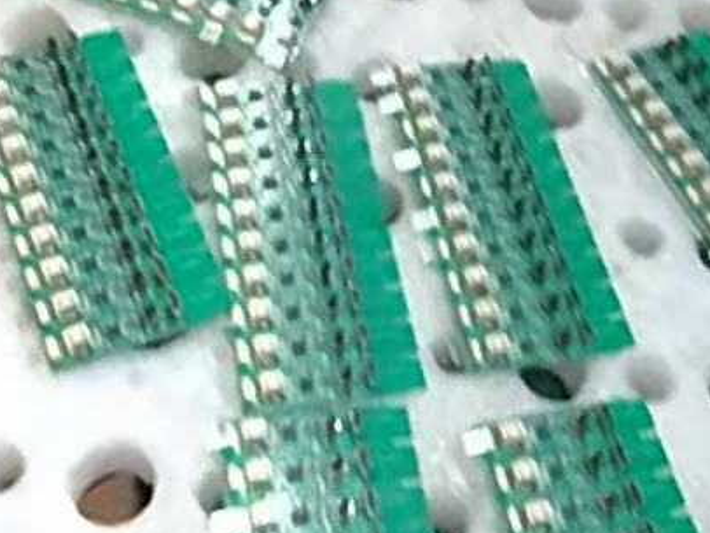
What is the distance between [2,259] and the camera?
15.20 inches

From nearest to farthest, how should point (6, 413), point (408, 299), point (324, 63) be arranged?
point (6, 413), point (408, 299), point (324, 63)

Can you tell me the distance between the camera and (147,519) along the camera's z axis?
1.140 feet

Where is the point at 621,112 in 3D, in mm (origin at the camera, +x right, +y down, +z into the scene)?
(109, -63, 452)

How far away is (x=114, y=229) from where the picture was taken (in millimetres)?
396

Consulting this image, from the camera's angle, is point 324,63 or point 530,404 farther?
point 324,63

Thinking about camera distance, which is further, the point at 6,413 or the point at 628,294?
the point at 628,294

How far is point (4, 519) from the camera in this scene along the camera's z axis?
0.346 metres

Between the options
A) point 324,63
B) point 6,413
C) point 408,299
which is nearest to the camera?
point 6,413

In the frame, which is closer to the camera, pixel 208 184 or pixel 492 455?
pixel 492 455

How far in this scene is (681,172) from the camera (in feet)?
1.428

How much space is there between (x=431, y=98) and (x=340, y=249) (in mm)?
78

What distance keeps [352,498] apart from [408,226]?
0.109m

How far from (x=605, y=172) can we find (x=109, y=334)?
0.201 meters

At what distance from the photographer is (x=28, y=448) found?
0.358 metres

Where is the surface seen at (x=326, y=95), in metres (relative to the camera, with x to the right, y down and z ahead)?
(-0.011, -0.068, 0.445)

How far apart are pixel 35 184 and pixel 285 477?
141 millimetres

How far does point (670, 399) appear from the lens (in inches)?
15.32

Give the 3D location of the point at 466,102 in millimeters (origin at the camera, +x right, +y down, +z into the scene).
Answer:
(45, -66, 446)

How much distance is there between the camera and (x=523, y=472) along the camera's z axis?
360mm

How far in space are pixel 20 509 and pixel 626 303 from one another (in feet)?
0.722

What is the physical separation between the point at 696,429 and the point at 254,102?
0.672ft

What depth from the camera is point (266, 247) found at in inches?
15.75
